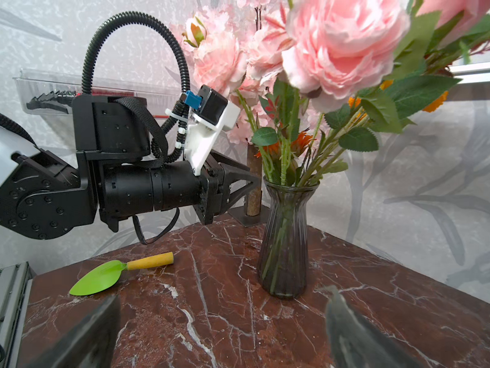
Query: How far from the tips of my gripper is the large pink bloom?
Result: Around 16.6 cm, I'd say.
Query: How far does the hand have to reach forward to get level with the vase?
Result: 23.5 cm in the pointing direction.
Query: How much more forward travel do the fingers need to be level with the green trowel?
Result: 24.8 cm.
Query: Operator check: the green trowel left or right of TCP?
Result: I'd say left.
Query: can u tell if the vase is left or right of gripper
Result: The answer is right.
